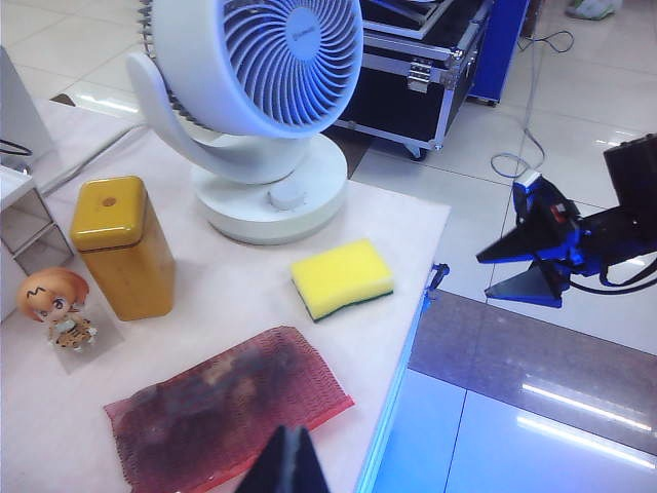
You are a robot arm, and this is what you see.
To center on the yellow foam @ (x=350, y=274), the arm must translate right.
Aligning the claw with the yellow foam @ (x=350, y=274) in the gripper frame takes 0.020 m to the right and 0.201 m down.
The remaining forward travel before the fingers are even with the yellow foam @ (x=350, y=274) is 0.379 m.
